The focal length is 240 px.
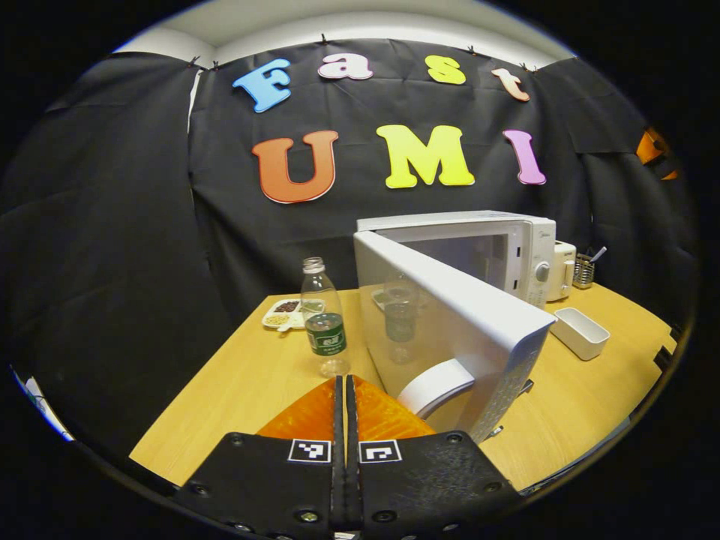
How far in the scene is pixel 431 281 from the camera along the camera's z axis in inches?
5.57

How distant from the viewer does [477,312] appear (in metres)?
0.100

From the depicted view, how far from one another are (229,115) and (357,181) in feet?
1.937

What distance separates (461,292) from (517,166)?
98.7 cm

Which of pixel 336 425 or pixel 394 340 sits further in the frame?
pixel 394 340

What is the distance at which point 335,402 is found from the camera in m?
0.103

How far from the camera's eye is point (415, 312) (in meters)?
0.164

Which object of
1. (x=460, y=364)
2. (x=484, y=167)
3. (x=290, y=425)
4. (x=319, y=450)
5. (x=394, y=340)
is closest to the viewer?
(x=319, y=450)

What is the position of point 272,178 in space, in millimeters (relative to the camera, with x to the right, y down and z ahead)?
(-290, -353, 713)

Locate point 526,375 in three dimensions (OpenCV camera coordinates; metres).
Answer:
(0.087, 0.061, 0.090)

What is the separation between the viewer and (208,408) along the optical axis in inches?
10.04

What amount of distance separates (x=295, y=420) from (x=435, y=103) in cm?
106.6

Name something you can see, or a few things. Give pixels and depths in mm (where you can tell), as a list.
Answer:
- glossy white microwave door (442, 322): 127 mm
- clear plastic bottle (323, 319)
- pale wooden tabletop (247, 375): 350 mm

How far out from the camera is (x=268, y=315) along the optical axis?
559 mm

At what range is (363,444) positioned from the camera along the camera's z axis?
0.064 m

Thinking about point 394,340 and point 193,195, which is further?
point 193,195

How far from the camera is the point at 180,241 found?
2.027 ft

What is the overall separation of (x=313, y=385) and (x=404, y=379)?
19.0cm
